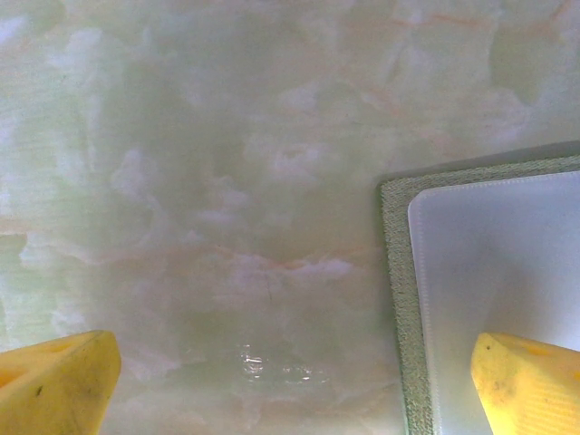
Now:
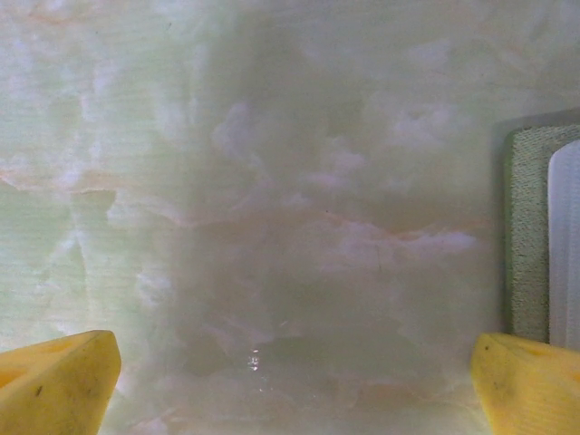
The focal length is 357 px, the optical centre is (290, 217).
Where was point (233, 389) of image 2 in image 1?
[149, 413]
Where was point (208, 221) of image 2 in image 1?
[114, 259]
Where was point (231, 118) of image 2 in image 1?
[127, 163]
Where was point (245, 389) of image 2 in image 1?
[159, 412]
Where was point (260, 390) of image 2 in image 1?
[173, 412]
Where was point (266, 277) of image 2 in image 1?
[170, 308]
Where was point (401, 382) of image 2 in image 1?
[298, 398]
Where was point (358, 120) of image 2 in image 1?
[240, 160]
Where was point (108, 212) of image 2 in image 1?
[21, 255]
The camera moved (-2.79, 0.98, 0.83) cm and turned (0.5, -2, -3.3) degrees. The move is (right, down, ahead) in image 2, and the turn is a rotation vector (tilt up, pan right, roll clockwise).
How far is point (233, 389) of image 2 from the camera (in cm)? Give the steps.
Same point in image 1: (149, 413)
Lens distortion: small
With the camera's turn undone = (149, 413) rotated by (-0.5, 2, 3.3) degrees = (152, 406)
Shift in x = 152 - 233 = -81 px
Pixels from centre = 152 - 290 = -138 px
Depth = (focal length × move right - pixels from centre × move ahead) / shift = (357 × (-2.79) - (-138) × 0.83) / (-81) = (-996.03 - (-114.54)) / (-81) = -881.49 / (-81) = 10.9 cm
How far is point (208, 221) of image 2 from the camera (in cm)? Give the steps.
Same point in image 1: (114, 259)
Lens distortion: small
With the camera's turn undone = (114, 259) rotated by (-0.5, 2, 3.3) degrees = (127, 252)
Shift in x = 127 - 208 = -81 px
Pixels from centre = 127 - 290 = -163 px
Depth = (focal length × move right - pixels from centre × move ahead) / shift = (357 × (-2.79) - (-163) × 0.83) / (-81) = (-996.03 - (-135.29)) / (-81) = -860.74 / (-81) = 10.6 cm
